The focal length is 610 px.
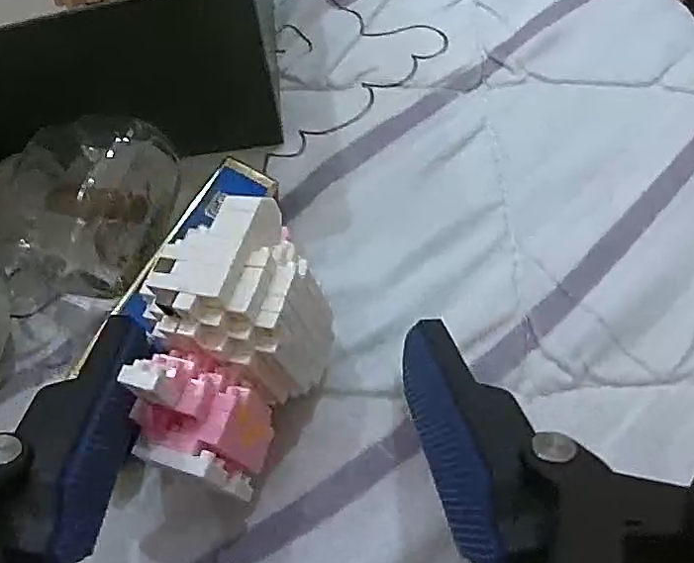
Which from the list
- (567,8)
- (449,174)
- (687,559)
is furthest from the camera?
(567,8)

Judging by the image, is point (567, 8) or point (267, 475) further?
point (567, 8)

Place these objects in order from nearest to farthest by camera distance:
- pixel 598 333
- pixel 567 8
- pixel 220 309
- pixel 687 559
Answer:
pixel 687 559, pixel 220 309, pixel 598 333, pixel 567 8

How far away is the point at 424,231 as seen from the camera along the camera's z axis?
0.152 metres

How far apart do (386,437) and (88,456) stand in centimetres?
6.6

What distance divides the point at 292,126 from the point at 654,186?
0.106 metres

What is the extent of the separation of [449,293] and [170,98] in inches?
3.39

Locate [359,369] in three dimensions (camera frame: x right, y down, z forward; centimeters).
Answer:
(0.3, 2.0, 13.5)

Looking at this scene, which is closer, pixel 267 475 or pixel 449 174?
pixel 267 475

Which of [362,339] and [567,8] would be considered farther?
[567,8]

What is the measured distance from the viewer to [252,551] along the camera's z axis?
11.6cm

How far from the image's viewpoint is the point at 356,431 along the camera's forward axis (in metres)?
0.128

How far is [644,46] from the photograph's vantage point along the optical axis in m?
0.182

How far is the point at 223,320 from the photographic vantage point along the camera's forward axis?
104 mm

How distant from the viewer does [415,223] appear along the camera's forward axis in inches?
6.05

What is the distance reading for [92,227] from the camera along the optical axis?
13.5cm

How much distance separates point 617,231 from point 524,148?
1.40 inches

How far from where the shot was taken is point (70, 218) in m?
0.134

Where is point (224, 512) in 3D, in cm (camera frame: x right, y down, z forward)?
(-2.4, 4.9, 12.0)

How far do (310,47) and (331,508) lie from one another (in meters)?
0.143

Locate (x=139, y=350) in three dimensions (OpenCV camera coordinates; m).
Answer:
(-0.036, 0.013, 0.104)

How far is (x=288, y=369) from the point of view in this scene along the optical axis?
11.5cm

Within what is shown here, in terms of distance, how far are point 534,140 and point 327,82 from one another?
66 mm
